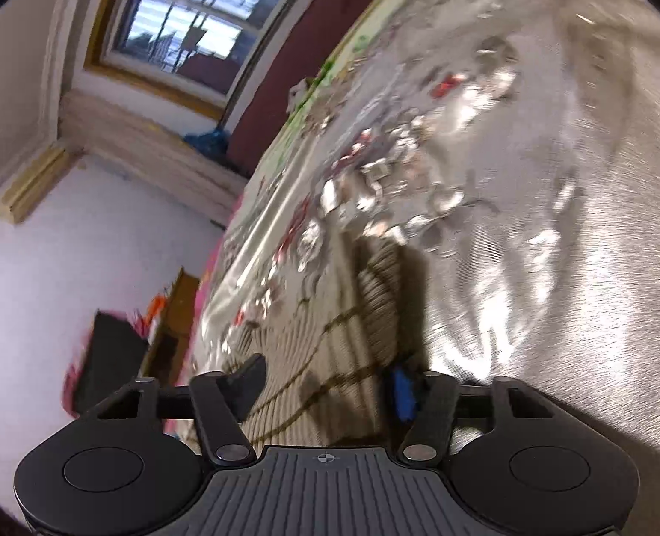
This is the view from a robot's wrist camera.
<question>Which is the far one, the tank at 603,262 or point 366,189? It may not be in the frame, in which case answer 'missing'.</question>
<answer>missing</answer>
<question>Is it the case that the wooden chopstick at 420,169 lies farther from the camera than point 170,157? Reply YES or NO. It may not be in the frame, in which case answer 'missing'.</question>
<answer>missing</answer>
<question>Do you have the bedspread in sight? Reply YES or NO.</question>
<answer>YES</answer>
